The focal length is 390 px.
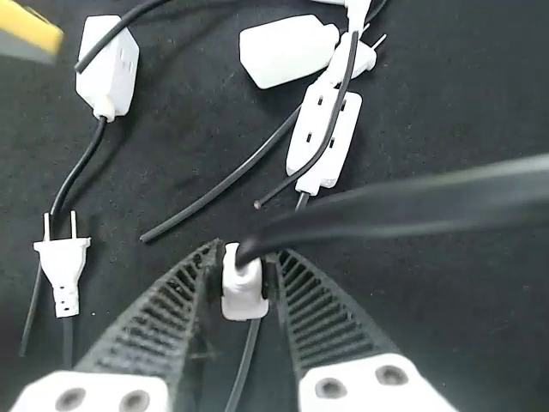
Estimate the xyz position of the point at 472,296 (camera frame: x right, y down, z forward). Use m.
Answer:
(0.098, 0.046, 0.189)

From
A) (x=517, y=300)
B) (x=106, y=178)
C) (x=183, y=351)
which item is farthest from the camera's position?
(x=106, y=178)

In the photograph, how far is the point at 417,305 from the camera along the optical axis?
189 mm

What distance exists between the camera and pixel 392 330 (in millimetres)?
187

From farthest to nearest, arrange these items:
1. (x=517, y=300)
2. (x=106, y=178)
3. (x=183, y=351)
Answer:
1. (x=106, y=178)
2. (x=517, y=300)
3. (x=183, y=351)

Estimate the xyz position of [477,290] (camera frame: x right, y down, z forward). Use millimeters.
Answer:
(101, 44, 190)

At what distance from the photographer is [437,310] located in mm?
188

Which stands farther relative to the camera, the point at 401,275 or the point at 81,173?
the point at 81,173

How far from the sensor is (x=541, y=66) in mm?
225

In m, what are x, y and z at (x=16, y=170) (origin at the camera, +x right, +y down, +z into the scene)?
(-0.144, -0.017, 0.224)

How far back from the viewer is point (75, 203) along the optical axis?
0.707 ft

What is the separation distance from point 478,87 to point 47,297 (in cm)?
26.0

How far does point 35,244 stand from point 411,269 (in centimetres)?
18.8

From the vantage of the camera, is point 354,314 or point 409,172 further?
point 409,172

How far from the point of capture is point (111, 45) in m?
0.213

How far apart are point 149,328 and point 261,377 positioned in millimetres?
109

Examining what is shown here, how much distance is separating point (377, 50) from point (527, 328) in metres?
0.168

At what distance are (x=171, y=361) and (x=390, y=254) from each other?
0.141 metres

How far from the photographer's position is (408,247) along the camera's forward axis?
0.198 m

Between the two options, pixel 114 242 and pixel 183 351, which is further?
pixel 114 242

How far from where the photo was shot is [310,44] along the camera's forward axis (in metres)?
0.218

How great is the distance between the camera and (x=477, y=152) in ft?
0.692

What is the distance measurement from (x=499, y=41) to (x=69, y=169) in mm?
261
